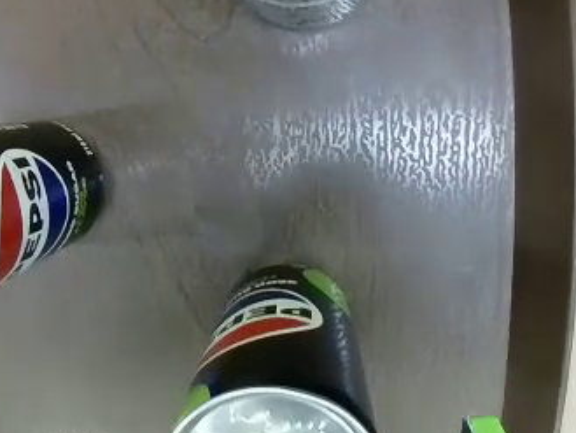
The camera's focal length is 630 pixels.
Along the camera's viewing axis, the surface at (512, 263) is 244mm out.
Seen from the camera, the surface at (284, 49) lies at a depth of 233mm.
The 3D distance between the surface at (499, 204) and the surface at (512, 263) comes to 25mm.
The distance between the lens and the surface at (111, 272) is 252mm.
